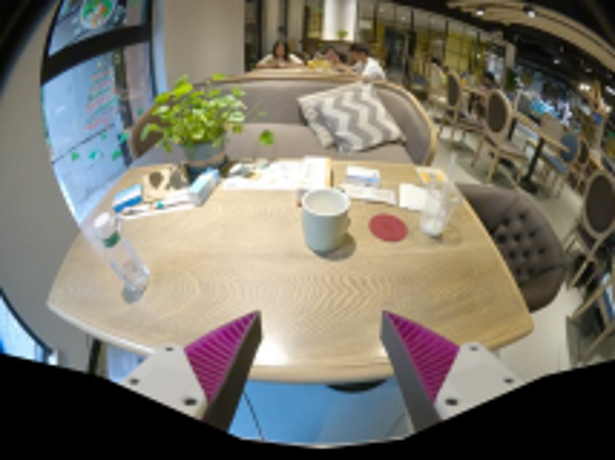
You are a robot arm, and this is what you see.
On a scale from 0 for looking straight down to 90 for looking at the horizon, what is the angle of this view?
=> ~46 deg
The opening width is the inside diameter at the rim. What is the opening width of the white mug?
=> ~77 millimetres
